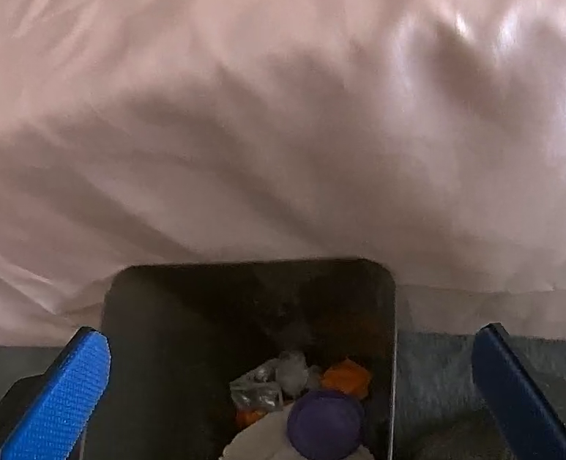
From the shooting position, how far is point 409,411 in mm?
396

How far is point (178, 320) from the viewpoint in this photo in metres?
0.345

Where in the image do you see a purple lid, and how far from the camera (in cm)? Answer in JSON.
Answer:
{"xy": [326, 425], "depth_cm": 39.3}

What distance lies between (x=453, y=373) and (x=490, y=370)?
349mm

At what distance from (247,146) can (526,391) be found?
116 mm

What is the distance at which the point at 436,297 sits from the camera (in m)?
0.257

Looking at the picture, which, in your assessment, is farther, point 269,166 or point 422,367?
point 422,367

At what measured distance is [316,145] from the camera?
147 millimetres

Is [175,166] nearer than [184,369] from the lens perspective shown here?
Yes

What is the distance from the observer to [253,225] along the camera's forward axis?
21.3 cm

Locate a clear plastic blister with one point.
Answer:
[258, 389]

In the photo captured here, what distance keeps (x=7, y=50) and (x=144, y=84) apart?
0.388 feet

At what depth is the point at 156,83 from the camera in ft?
0.441

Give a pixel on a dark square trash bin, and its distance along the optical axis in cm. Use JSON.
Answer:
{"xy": [170, 458], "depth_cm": 32.9}

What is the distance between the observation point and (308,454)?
15.18 inches

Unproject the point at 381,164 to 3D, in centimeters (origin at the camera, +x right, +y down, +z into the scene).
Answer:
(3.4, -2.2, 15.1)

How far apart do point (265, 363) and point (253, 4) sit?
370mm

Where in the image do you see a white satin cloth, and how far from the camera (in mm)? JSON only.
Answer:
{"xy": [361, 56], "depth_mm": 116}

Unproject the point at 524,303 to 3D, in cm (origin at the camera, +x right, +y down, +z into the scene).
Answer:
(14.4, 4.5, 24.0)

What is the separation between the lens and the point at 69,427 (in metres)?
0.085

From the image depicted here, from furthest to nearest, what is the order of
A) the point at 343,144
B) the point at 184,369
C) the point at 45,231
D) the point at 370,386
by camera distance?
1. the point at 370,386
2. the point at 184,369
3. the point at 45,231
4. the point at 343,144
